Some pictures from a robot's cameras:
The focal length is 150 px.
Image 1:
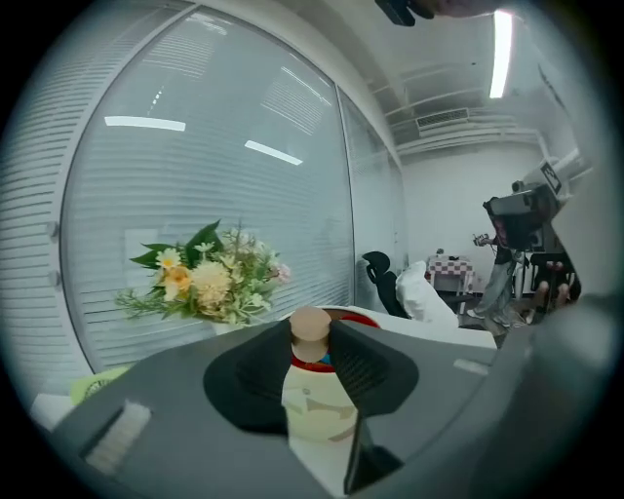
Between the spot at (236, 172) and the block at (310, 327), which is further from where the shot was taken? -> spot at (236, 172)
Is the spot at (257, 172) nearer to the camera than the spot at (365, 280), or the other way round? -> spot at (257, 172)
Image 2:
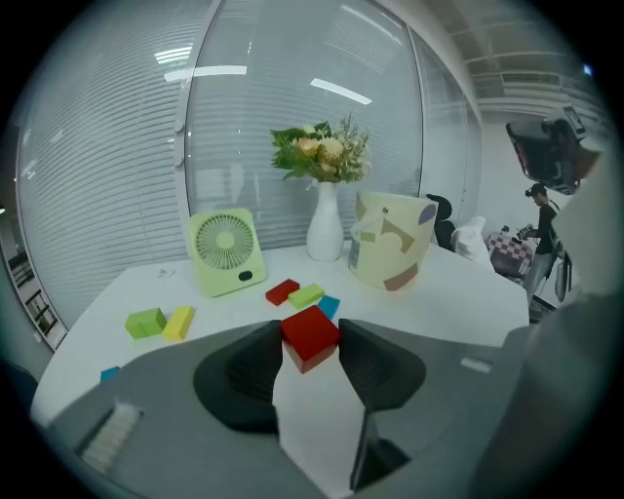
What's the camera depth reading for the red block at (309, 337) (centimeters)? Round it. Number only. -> 9
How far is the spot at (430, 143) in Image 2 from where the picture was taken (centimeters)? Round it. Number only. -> 63
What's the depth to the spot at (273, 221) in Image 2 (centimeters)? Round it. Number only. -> 46
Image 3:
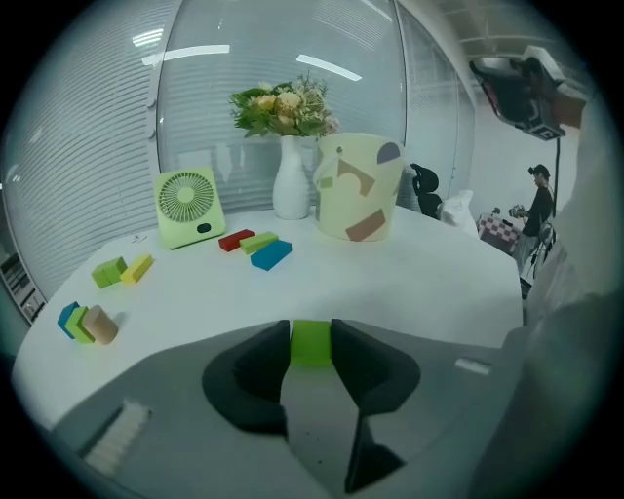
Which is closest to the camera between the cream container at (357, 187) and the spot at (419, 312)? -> spot at (419, 312)
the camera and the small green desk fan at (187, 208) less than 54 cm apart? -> yes
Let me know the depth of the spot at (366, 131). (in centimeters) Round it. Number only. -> 52
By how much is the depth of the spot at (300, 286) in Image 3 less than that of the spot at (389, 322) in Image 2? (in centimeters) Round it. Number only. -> 4
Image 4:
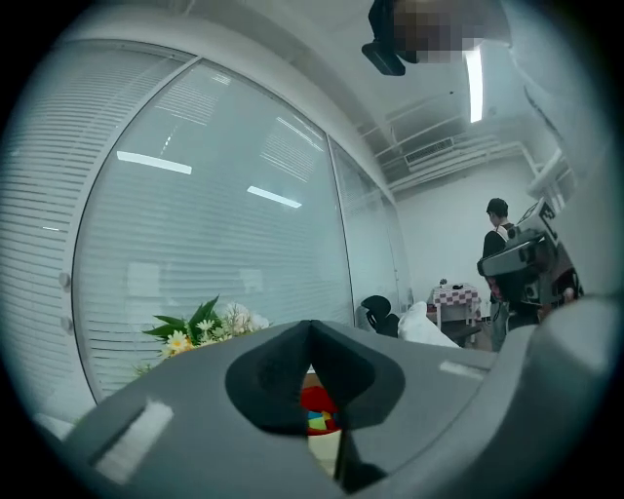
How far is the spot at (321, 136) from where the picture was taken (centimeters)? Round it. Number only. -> 99
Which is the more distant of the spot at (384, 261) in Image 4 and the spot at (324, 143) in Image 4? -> spot at (384, 261) in Image 4
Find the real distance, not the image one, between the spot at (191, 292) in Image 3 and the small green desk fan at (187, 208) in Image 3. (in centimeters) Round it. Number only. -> 19
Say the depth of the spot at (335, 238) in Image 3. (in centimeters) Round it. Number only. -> 28
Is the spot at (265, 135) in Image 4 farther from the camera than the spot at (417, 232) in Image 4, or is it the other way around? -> spot at (417, 232) in Image 4
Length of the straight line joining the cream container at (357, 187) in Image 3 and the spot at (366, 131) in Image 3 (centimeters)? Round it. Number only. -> 53
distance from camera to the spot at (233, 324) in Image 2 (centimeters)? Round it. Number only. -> 19
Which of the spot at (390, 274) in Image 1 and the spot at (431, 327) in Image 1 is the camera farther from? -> spot at (390, 274) in Image 1
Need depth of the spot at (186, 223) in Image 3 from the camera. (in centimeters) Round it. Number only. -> 23
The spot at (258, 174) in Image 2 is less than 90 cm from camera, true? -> yes
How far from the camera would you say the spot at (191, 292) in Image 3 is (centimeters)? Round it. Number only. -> 14
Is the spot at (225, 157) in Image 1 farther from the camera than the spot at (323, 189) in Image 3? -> yes
